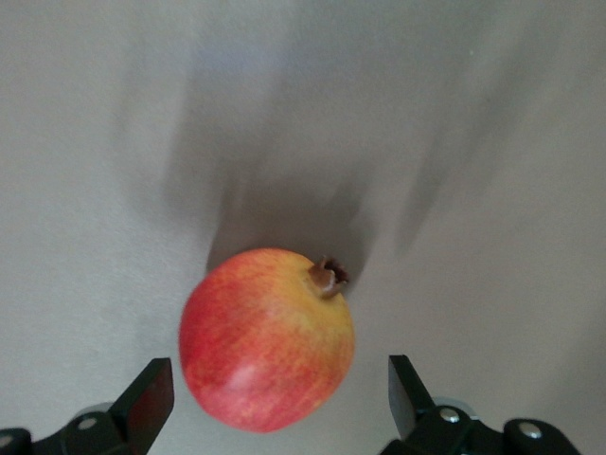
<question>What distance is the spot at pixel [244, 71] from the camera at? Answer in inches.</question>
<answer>6.3 in.</answer>
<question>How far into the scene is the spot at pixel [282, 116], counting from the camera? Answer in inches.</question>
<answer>6.6 in.</answer>
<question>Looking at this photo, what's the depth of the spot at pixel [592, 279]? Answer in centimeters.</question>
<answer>22.8 cm.</answer>
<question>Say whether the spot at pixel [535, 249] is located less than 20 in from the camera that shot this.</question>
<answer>Yes.</answer>
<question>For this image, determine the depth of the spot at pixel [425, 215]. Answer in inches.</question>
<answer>7.8 in.</answer>
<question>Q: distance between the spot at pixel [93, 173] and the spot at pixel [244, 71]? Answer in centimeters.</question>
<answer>8.4 cm.</answer>
